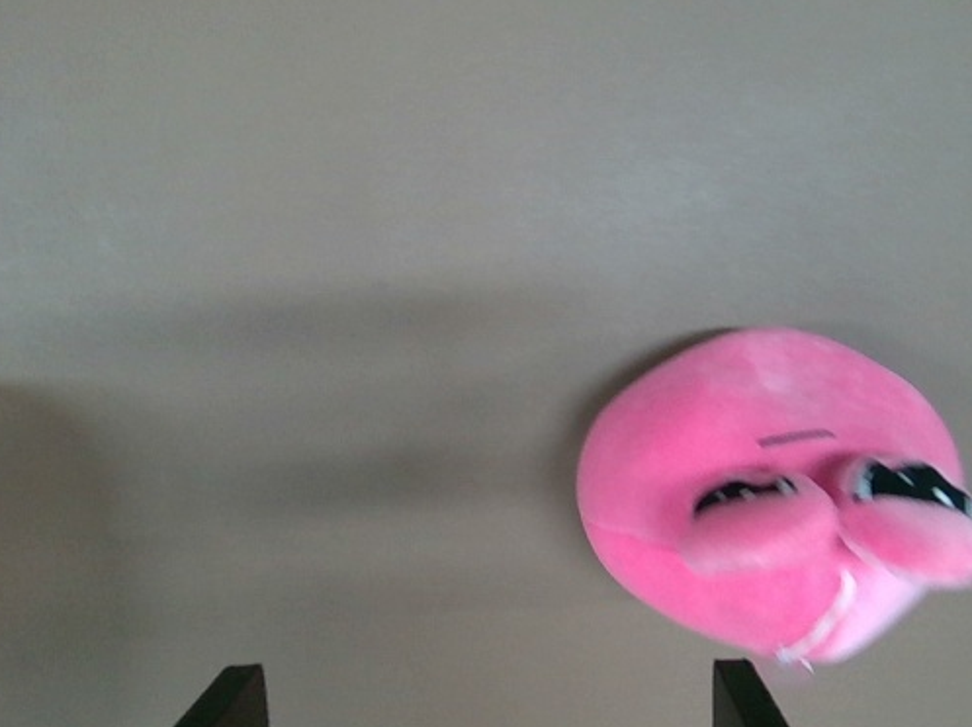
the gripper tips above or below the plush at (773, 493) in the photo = below
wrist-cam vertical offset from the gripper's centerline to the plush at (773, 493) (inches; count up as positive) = +0.3
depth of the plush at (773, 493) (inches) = 11.5
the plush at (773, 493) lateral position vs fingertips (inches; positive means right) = +4.0
